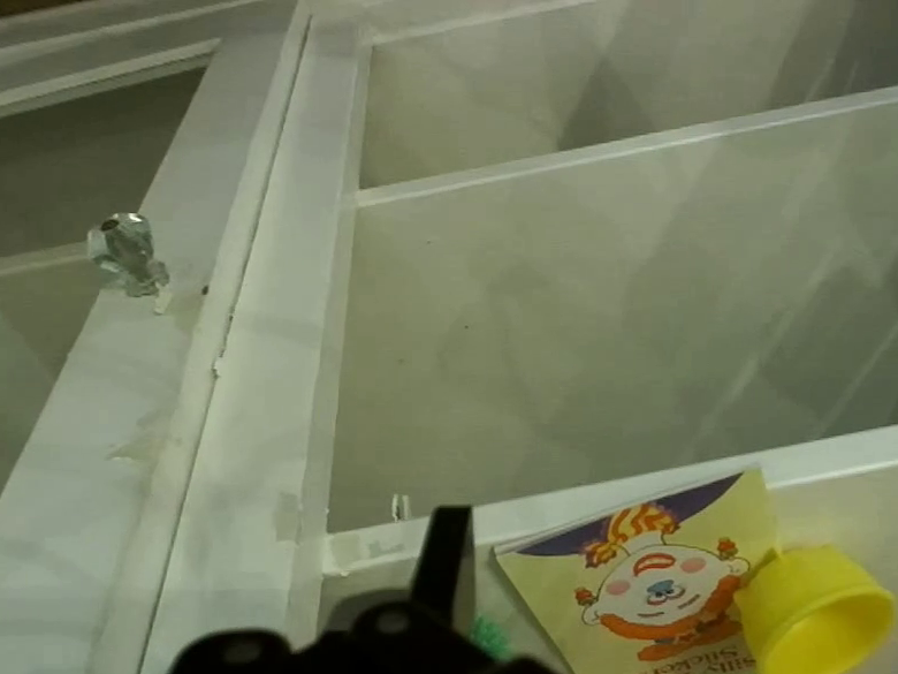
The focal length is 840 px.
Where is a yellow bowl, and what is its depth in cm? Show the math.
Location: (816, 615)
Endpoints: (743, 636), (882, 589)
Apparent size = sqrt((882 - 743)^2 + (636 - 589)^2) = 147 px
Physical size: about 5.5 cm
Distance from the camera = focal length * physical size / apparent size = 840 * 5.5 / 147 = 31.4 cm
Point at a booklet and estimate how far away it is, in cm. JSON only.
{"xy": [656, 589], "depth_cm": 34.4}
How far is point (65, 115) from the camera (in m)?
0.735
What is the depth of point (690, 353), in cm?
63.7
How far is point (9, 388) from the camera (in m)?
0.569
